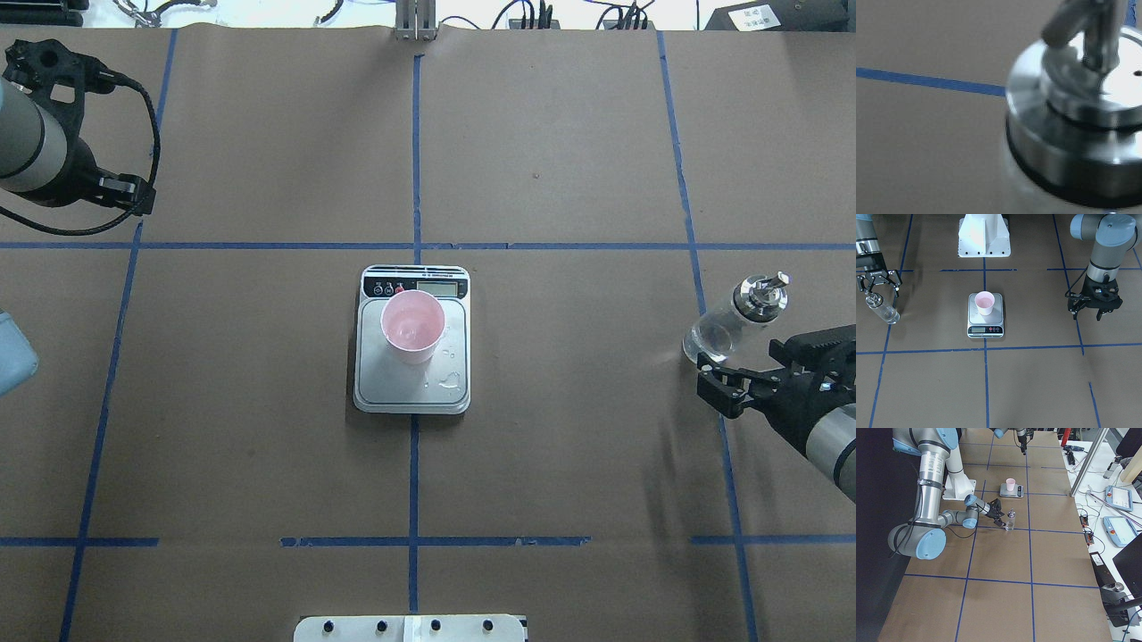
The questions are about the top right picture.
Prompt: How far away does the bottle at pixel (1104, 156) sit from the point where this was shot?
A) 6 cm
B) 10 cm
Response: B) 10 cm

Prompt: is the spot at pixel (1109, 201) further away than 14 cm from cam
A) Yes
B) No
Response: B) No

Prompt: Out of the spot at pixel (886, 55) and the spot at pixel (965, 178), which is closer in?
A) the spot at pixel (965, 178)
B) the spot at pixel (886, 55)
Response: A) the spot at pixel (965, 178)

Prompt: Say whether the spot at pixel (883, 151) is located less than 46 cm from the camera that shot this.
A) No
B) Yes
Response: B) Yes

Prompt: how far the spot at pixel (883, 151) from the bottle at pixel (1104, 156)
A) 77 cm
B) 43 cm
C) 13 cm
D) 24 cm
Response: D) 24 cm

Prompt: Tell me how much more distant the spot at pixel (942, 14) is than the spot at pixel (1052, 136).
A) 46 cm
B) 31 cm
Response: B) 31 cm

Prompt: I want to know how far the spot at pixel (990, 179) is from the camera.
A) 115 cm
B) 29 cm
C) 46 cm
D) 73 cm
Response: B) 29 cm

